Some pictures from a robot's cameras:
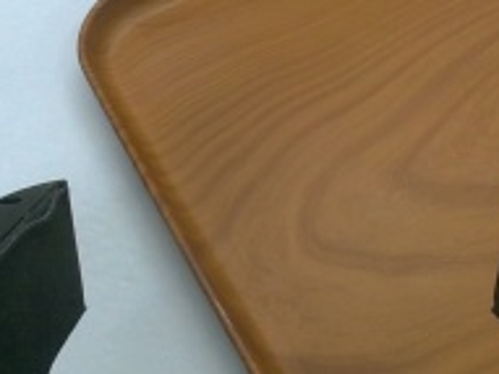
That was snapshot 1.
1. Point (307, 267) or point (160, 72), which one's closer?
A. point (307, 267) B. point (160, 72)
A.
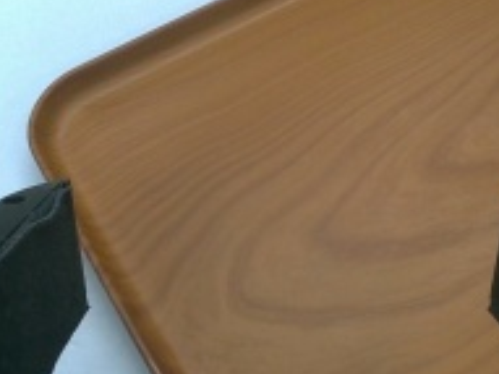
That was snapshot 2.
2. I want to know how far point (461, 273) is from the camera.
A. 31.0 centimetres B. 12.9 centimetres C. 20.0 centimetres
C.
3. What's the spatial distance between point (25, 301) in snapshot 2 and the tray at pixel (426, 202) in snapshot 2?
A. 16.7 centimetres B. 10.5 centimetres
A.
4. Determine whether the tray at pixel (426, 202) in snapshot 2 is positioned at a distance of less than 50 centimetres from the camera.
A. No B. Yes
B.
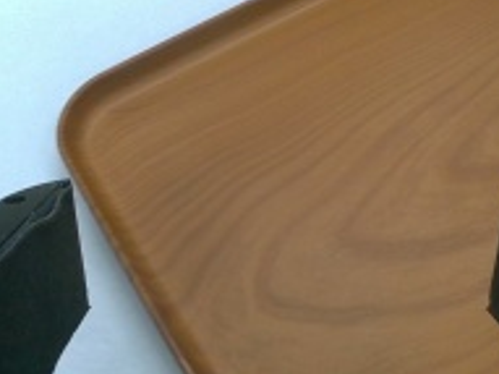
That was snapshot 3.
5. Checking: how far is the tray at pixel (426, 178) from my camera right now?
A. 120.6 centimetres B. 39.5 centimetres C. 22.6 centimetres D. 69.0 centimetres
C.
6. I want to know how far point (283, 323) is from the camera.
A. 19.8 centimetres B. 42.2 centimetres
A.
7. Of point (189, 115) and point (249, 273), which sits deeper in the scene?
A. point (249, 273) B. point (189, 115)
B.
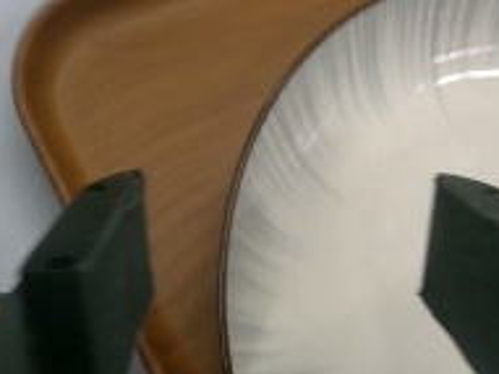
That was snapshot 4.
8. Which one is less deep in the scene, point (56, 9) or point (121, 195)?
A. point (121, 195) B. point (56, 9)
A.
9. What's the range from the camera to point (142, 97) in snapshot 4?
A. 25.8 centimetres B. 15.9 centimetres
B.
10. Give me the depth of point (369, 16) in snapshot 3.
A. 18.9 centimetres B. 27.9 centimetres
B.
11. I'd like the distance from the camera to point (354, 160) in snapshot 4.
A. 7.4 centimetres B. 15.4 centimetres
B.
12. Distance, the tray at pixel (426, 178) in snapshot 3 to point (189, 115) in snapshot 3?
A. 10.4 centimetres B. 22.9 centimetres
A.
